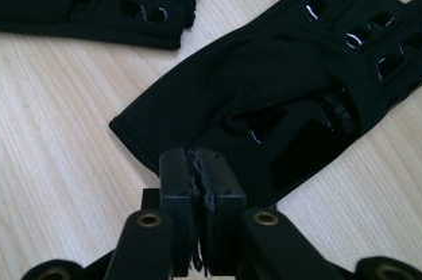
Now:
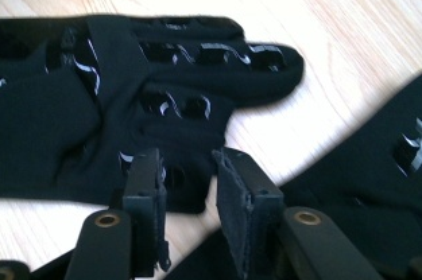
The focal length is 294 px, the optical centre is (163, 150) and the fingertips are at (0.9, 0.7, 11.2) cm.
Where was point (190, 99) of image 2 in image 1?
out of view
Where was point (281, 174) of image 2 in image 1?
[231, 25]
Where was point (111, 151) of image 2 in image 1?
out of view
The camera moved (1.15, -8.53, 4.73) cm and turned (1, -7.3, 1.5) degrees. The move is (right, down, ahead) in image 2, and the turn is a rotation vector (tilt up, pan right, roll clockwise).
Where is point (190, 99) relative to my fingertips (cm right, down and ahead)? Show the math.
Same point in image 1: out of view, so can't triangulate
Estimated depth ~ 13.4 cm
Right of the camera = (x - centre x) * depth / focal length = (190 - 163) * 13.4 / 294 = 1.2 cm
Down from the camera = (y - centre y) * depth / focal length = (99 - 150) * 13.4 / 294 = -2.3 cm
From the fingertips = (right, down, depth) - fingertips = (1.2, -2.3, 13.4) - (0.9, 0.7, 11.2) = (0.3, -3.0, 2.2) cm
Between the fingers? no
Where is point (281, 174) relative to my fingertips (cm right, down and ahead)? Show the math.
Same point in image 1: (231, 25)
Lens distortion: small
With the camera's turn undone = (231, 25) rotated by (-1, 7.3, -1.5) degrees = (268, 24)
Parallax in y = 24 - 174 = -150 px
Pixels from centre = 24 - 150 = -126 px
Depth = (focal length * move down - pixels from centre * move ahead) / parallax = (294 * (-8.53) - (-126) * 4.73) / (-150) = (-2507.82 - (-595.98)) / (-150) = -1911.84 / (-150) = 12.7 cm
Right of the camera = (x - centre x) * depth / focal length = (281 - 163) * 12.7 / 294 = 5.1 cm
Down from the camera = (y - centre y) * depth / focal length = (174 - 150) * 12.7 / 294 = 1.0 cm
From the fingertips = (right, down, depth) - fingertips = (5.1, 1.0, 12.7) - (0.9, 0.7, 11.2) = (4.2, 0.3, 1.5) cm
Between the fingers? maybe
